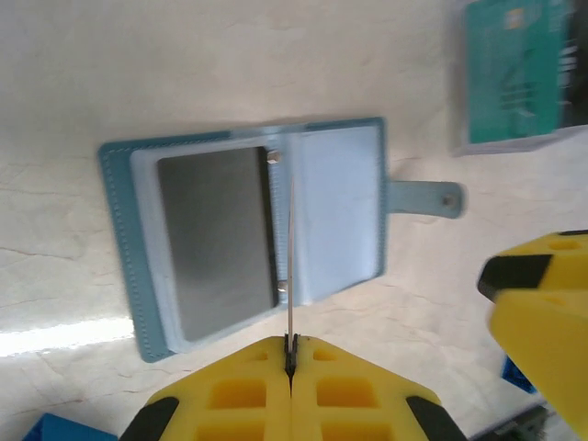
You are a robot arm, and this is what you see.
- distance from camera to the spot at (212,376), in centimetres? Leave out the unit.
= 6.9
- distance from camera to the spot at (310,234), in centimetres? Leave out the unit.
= 19.9
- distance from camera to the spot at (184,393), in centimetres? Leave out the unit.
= 6.3
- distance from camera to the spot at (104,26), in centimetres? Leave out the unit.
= 13.8
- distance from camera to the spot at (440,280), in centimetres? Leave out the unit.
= 29.2
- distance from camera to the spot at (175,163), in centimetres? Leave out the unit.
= 15.2
